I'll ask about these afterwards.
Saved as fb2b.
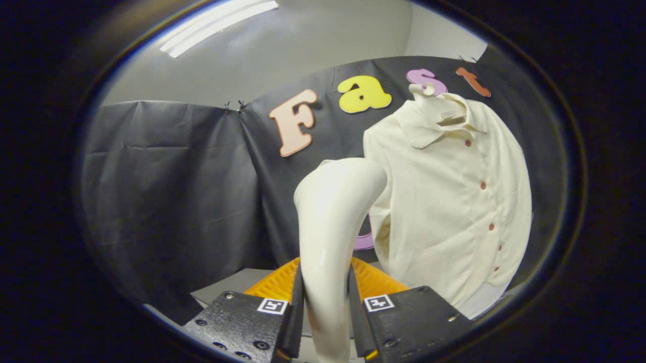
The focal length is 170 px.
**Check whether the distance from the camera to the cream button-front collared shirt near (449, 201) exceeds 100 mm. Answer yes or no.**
Yes.

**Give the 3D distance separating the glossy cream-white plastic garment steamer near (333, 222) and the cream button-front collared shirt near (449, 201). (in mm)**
249 mm.

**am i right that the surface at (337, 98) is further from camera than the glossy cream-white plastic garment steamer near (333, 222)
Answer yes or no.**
Yes.

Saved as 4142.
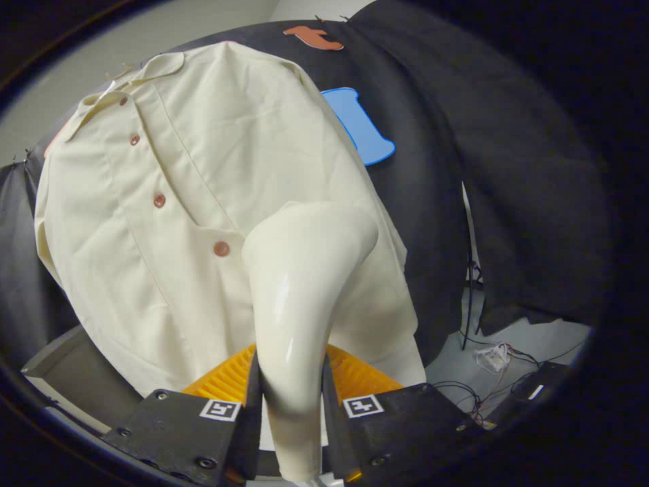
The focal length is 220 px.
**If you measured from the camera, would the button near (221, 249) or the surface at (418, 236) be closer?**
The button near (221, 249).

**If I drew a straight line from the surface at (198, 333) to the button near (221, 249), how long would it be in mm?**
97 mm.

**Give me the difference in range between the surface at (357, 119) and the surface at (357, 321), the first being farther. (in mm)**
360 mm.

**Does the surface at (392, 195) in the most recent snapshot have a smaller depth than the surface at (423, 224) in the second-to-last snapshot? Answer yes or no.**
No.

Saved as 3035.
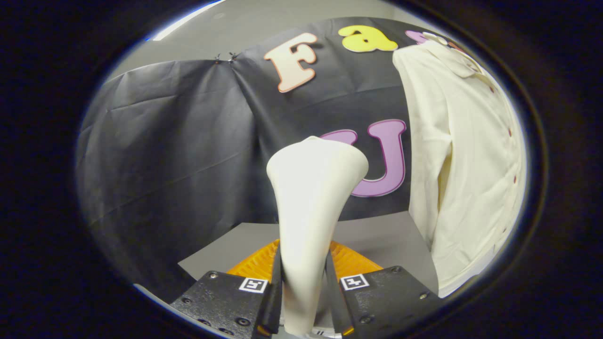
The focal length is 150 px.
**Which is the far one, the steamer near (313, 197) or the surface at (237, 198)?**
The surface at (237, 198).

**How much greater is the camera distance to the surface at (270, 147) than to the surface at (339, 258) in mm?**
506 mm.

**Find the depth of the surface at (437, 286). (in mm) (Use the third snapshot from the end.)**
207 mm.

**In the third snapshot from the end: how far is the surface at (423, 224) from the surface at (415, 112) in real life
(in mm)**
249 mm.

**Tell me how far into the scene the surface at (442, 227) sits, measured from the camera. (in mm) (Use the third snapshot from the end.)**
234 mm.

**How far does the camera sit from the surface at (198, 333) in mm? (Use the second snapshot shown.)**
168 mm.

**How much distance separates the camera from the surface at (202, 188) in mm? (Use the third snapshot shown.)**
461 mm.

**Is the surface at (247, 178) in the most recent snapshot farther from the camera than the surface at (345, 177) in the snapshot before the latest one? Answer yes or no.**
Yes.

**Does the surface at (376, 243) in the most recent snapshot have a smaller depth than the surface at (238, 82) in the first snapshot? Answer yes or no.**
Yes.

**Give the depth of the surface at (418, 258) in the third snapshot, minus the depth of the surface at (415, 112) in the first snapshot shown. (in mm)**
-106 mm.

